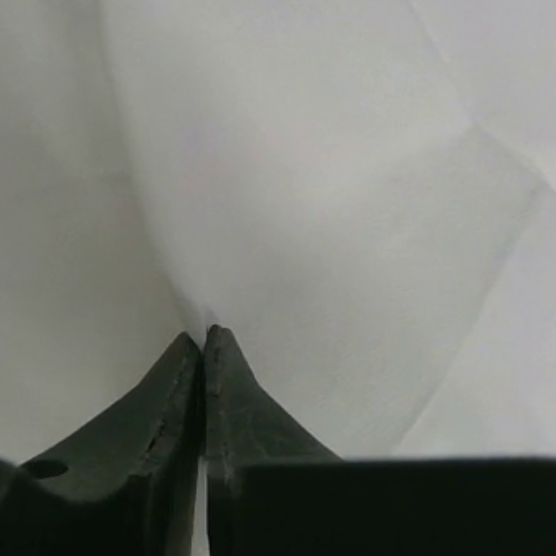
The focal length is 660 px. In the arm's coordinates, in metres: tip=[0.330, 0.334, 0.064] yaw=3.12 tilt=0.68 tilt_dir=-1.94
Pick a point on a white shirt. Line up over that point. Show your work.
White shirt: at (392, 122)
Where the gripper would land: (190, 321)
Error right in the picture ≈ 0.053 m
Error up in the picture ≈ 0.048 m
Picture right, in the arm's axes = (cos(yaw), sin(yaw)) = (cos(3.12), sin(3.12)) = (-1.000, 0.022)
Picture up, in the arm's axes = (-sin(yaw), cos(yaw)) = (-0.022, -1.000)
Move = error right × picture right + error up × picture up = 0.053 × (-1.000, 0.022) + 0.048 × (-0.022, -1.000) = (-0.054, -0.047) m
Goal = tip + move = (0.330, 0.334) + (-0.054, -0.047) = (0.276, 0.287) m
Length of the move = √((-0.054)² + (-0.047)²) = 0.072 m
Lined up to begin with (within 0.02 m)? 0.072 ≥ 0.02, so no
